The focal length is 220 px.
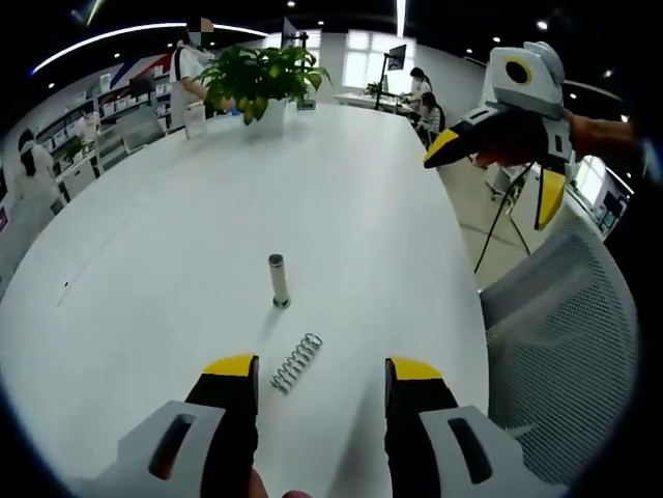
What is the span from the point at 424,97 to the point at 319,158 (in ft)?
8.924

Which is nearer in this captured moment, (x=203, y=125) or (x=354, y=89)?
(x=203, y=125)

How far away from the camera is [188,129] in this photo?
0.576m

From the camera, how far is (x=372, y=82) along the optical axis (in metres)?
3.728

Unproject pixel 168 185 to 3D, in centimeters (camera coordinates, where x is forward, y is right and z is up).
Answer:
(36.5, -34.0, 15.9)

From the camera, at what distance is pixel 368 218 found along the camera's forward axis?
307 mm

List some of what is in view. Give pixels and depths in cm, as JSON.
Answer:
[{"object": "spring", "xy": [295, 363], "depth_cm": 16.0}]

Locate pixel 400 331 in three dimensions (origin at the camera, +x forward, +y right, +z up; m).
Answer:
(0.186, 0.068, -0.067)

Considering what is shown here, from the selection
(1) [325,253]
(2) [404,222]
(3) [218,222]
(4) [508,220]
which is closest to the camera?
(1) [325,253]

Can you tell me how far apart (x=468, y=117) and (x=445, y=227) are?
19.1 centimetres

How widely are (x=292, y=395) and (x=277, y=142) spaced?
603mm

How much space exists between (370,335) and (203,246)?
0.715 ft

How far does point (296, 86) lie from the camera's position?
0.489m

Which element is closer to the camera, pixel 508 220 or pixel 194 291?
pixel 194 291

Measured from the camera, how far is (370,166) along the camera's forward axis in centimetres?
45.4

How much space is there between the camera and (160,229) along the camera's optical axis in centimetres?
26.2

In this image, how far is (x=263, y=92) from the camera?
1.521ft

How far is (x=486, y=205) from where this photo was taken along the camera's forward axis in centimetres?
212.3
